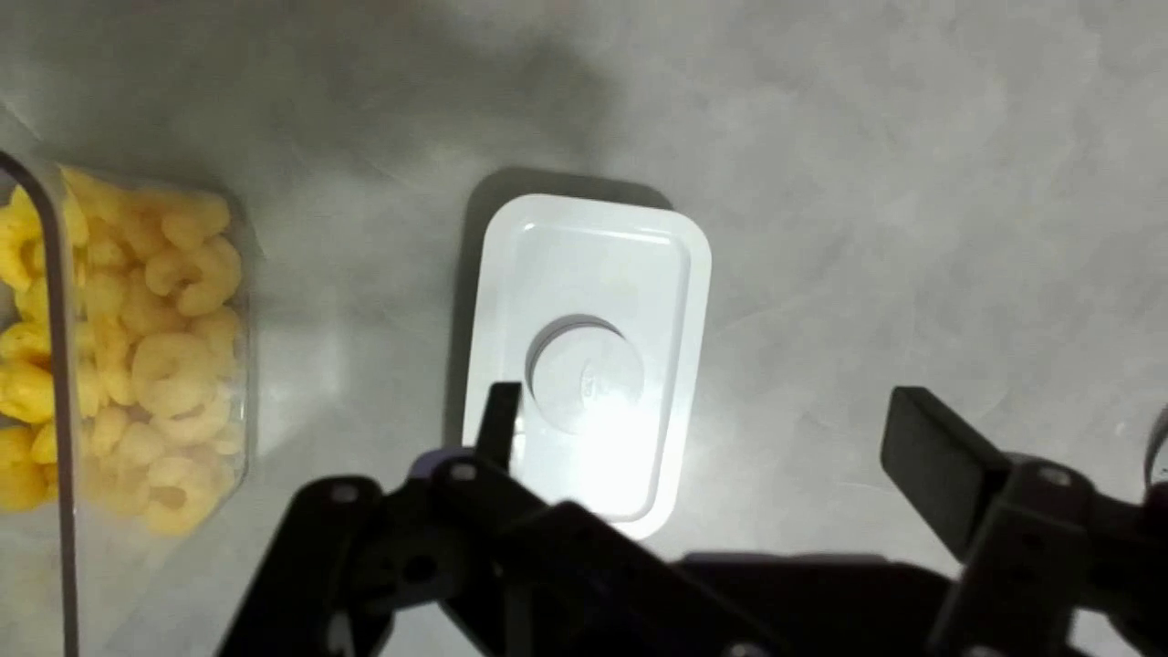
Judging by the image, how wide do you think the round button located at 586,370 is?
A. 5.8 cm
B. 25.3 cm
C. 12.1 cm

A

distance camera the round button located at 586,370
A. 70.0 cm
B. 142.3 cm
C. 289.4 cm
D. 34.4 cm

D

